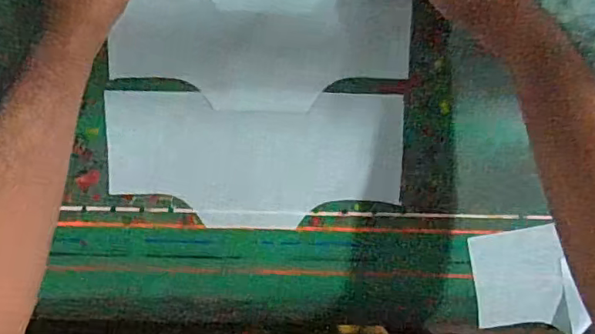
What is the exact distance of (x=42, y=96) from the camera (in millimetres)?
411

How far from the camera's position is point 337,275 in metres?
0.553

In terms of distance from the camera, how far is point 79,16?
0.428 m

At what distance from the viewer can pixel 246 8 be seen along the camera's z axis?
0.518 meters

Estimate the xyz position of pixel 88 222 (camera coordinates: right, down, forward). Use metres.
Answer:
(-0.212, 0.056, 0.543)

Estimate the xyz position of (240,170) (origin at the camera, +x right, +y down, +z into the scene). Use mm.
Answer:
(-58, 4, 545)

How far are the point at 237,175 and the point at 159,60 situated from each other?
0.137 metres

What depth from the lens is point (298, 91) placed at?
1.748 ft

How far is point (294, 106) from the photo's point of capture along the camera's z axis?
53.4 cm

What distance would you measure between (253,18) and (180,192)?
188 mm

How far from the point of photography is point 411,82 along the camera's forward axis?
525mm

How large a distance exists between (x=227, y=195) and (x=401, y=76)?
0.692 ft

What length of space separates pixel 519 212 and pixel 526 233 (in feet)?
0.073

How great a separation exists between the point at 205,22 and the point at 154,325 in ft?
1.027

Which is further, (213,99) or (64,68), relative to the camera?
(213,99)

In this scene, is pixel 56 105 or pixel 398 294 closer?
pixel 56 105

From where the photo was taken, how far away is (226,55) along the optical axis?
1.731 feet

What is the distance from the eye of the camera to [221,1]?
0.514 metres

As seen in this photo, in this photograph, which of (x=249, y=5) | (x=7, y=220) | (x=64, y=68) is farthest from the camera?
(x=249, y=5)

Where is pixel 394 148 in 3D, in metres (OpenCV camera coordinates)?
(0.096, -0.018, 0.533)

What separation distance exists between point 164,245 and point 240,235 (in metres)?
0.079

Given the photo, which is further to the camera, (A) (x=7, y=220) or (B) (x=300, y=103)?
(B) (x=300, y=103)

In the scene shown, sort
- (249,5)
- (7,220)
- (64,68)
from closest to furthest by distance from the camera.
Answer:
(7,220)
(64,68)
(249,5)
